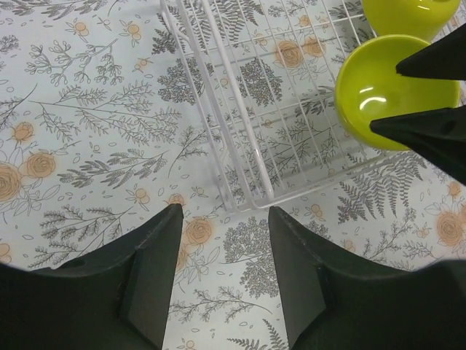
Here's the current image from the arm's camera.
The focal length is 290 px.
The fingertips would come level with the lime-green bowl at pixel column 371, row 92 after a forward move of 179 millimetres.
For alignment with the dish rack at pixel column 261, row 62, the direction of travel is right.
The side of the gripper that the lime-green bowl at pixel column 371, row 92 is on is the right.
